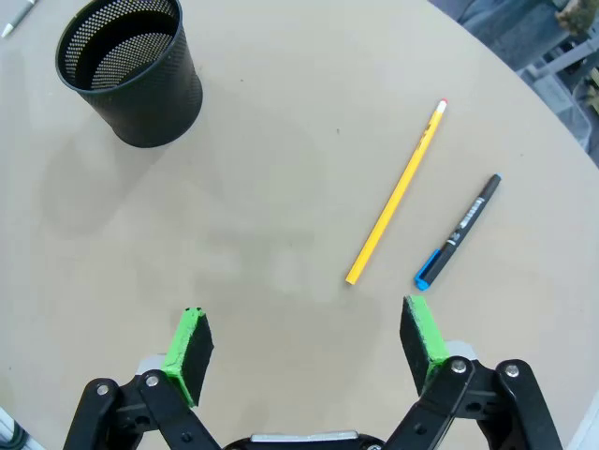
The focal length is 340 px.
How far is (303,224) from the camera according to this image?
9.92 inches

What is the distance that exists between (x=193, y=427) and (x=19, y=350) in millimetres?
258

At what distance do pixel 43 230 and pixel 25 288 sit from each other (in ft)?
0.171

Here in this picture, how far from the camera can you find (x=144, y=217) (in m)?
0.235

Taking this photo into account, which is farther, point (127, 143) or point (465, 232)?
point (465, 232)

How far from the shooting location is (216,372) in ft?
0.761

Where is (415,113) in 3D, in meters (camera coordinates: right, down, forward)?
(0.101, -0.104, 0.275)

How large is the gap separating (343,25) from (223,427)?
35.8 centimetres

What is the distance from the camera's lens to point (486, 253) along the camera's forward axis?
0.897 feet

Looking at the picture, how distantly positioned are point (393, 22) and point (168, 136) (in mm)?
237

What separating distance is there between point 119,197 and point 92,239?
0.039m

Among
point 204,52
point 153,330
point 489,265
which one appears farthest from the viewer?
point 489,265

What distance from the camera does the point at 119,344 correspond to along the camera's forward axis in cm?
22.3

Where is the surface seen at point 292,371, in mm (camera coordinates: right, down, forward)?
(-6, 104, 240)

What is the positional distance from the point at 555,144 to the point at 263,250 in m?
0.343

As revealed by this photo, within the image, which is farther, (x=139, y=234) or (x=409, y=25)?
(x=409, y=25)

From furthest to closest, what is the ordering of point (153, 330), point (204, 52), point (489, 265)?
point (489, 265) > point (204, 52) > point (153, 330)

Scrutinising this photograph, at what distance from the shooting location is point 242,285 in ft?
0.791

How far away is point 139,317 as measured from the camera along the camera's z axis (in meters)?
0.227

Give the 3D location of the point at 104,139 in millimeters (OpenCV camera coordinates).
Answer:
(-157, -75, 233)

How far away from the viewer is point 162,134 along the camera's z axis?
22.6 cm

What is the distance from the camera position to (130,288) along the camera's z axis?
228 mm

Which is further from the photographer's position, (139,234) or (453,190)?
(453,190)
